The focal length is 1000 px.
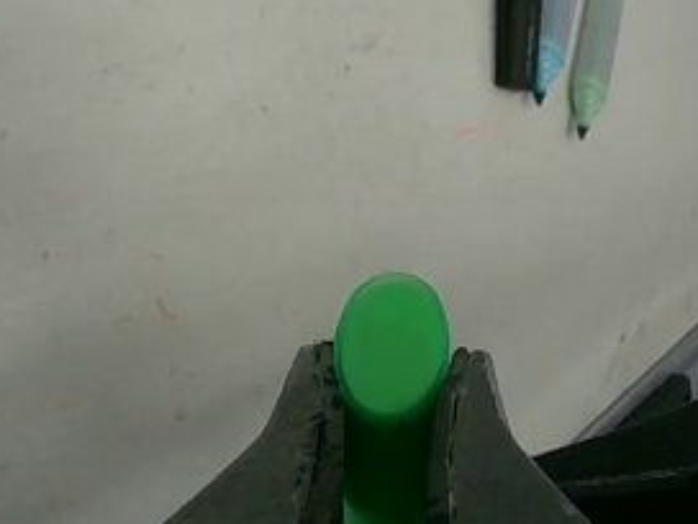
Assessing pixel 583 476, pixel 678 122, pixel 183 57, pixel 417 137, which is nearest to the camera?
pixel 583 476

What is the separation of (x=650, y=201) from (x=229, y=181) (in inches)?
13.15

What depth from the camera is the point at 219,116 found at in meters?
0.320

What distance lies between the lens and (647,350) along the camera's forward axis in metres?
0.581

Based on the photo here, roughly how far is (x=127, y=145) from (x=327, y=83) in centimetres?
8.9

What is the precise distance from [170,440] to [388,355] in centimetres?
20.4

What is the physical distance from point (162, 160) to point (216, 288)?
0.045m

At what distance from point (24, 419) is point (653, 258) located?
41.0cm

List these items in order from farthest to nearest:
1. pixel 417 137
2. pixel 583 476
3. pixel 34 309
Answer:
1. pixel 417 137
2. pixel 34 309
3. pixel 583 476

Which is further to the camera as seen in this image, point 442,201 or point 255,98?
point 442,201

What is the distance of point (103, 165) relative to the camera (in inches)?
11.33

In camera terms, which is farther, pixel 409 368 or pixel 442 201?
pixel 442 201

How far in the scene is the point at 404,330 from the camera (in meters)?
0.122

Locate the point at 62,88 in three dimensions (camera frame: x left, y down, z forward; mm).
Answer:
(76, -47, 276)

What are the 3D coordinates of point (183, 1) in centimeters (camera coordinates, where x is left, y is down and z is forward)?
(5.0, -7.9, 30.6)

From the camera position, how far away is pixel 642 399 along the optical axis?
56.5 cm

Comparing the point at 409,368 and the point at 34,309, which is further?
the point at 34,309

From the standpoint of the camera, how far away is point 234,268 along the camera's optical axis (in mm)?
328

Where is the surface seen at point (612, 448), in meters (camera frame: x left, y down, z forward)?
(-0.048, 0.034, 0.182)

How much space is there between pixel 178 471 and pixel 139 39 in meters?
0.129

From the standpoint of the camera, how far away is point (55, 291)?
0.914ft

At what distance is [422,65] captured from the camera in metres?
0.401

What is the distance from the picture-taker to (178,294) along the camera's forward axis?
12.23 inches
